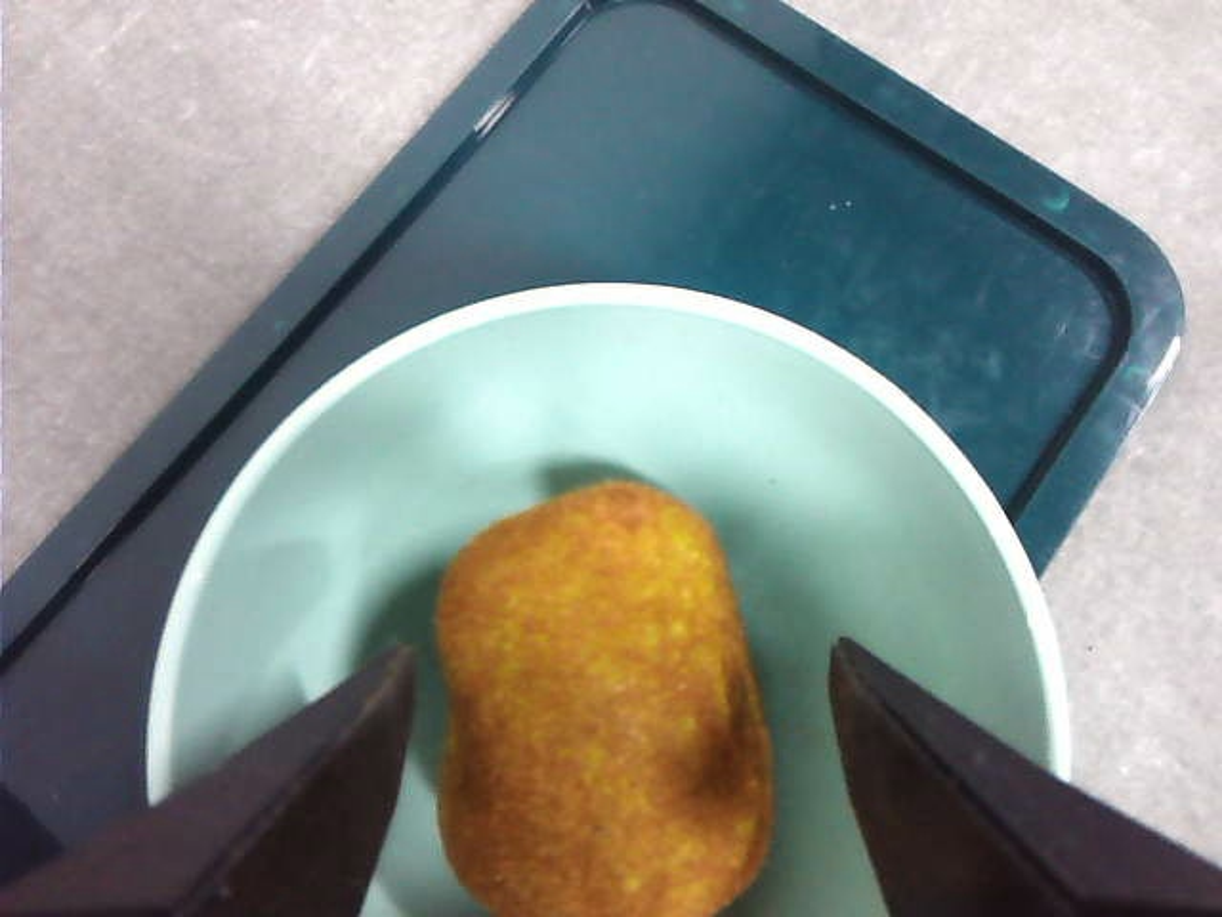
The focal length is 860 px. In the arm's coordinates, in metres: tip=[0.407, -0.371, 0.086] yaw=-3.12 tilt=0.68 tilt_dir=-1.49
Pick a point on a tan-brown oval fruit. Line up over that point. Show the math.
Tan-brown oval fruit: pixel (602, 698)
Going straight down, the gripper lands at: (634, 672)
Error right in the image ≈ -0.004 m
Error up in the image ≈ -0.004 m
Image right, in the arm's axes = (cos(yaw), sin(yaw)) = (cos(-3.12), sin(-3.12)) = (-1.000, -0.022)
Image up, in the arm's axes = (-sin(yaw), cos(yaw)) = (0.022, -1.000)
Move = error right × image right + error up × image up = -0.004 × (-1.000, -0.022) + (-0.004) × (0.022, -1.000) = (0.004, 0.004) m
Goal = tip + move = (0.407, -0.371) + (0.004, 0.004) = (0.411, -0.367) m
Length of the move = √(0.004² + 0.004²) = 0.006 m
Already lined up (within 0.02 m)? 0.006 < 0.02, so yes
